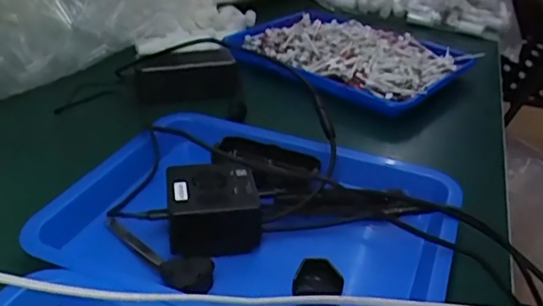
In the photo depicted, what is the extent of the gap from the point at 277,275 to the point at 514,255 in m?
0.206

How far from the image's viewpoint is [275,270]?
482 mm

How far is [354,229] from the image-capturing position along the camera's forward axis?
517 mm

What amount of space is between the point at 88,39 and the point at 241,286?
44.3 centimetres

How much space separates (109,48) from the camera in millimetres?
779

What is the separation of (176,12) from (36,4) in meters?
0.239

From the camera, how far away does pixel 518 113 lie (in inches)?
85.04

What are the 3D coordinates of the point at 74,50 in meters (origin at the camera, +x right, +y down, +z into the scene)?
(-0.262, -0.136, 0.728)

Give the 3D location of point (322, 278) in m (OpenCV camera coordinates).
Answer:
(0.041, 0.100, 0.438)

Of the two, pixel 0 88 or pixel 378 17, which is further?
pixel 378 17

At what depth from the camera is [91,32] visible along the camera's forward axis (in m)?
0.742

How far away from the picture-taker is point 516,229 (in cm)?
139.5

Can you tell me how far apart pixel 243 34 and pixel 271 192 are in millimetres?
382

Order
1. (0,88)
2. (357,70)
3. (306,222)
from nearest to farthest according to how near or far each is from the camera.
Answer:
(306,222)
(0,88)
(357,70)

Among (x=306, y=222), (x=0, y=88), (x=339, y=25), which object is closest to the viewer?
(x=306, y=222)

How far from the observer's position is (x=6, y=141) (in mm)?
612

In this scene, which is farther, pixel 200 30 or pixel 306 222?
pixel 200 30

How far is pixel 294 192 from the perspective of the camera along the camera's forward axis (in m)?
0.521

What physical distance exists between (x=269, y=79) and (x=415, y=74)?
198mm

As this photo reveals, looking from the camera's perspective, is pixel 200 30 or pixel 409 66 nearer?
pixel 409 66

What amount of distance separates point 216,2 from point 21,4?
13.23 inches

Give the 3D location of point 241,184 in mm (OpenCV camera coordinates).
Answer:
(-26, 27, 473)

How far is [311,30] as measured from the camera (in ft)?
2.582
